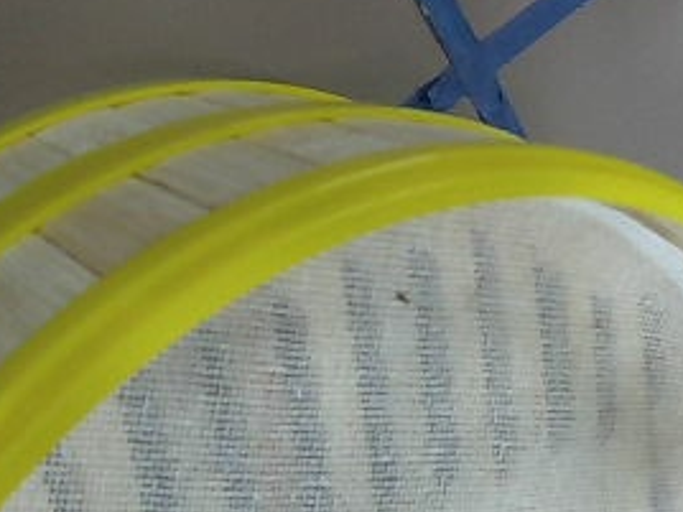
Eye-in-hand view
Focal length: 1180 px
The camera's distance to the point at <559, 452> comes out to 24 centimetres.
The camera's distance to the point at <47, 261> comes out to 18 centimetres.
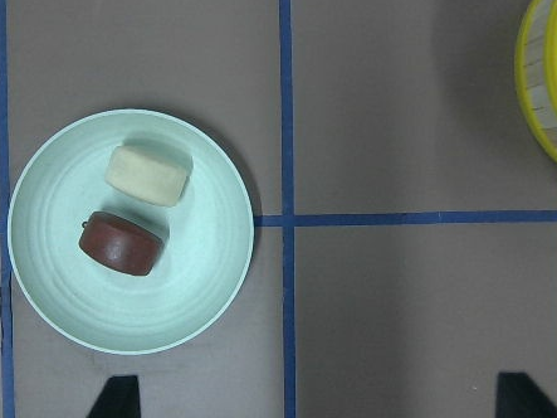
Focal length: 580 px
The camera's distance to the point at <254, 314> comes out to 51 centimetres.
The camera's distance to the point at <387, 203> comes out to 50 centimetres.
